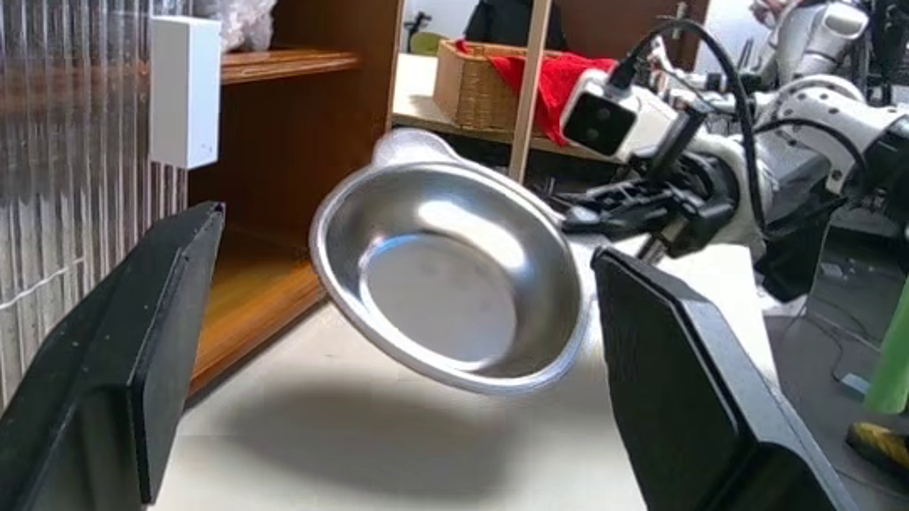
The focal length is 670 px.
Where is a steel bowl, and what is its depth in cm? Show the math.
Position in the image: (447, 264)
Edges: (328, 196), (580, 344)
Size in the image = sqrt((580 - 328)^2 + (344 - 196)^2) = 292 px
Actual size: about 14.1 cm
Depth = focal length * actual size / size in the image = 670 * 14.1 / 292 = 32.4 cm
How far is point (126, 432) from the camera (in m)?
0.07
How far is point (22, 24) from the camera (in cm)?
21.4
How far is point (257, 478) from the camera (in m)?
0.30
